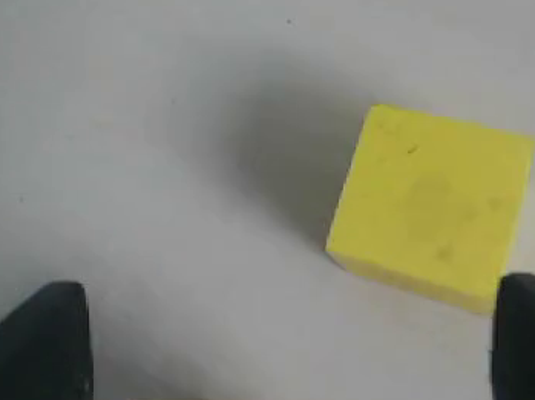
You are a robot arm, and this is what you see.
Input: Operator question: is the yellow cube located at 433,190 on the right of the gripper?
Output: Yes
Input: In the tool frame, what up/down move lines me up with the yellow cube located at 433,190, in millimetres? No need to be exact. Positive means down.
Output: 43
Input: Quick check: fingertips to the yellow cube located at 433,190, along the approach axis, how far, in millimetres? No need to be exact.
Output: 143
